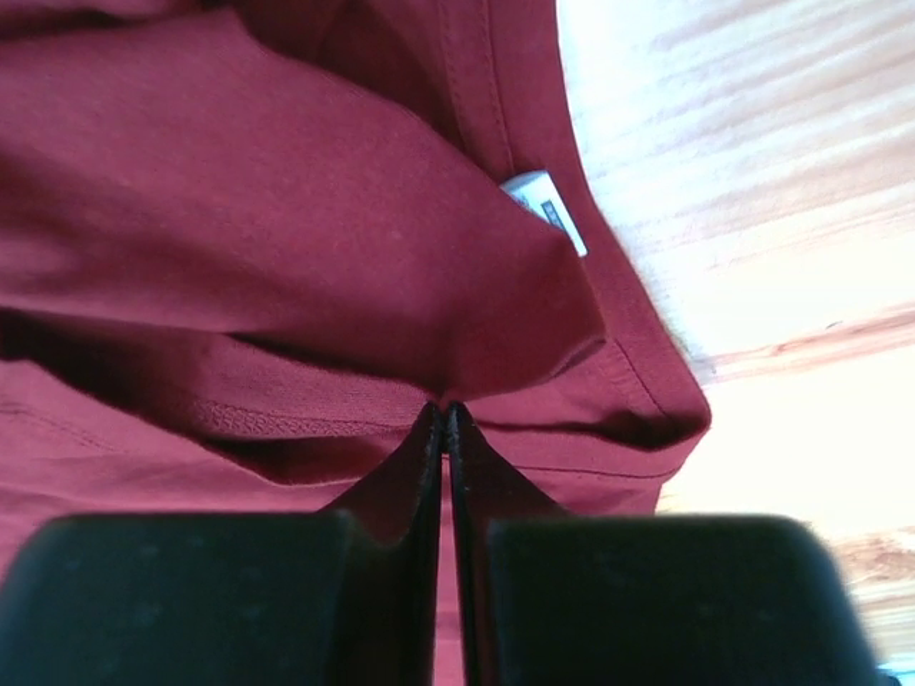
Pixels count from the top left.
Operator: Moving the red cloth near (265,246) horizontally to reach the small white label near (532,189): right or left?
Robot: right
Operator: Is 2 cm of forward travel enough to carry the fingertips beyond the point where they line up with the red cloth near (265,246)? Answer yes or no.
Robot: No
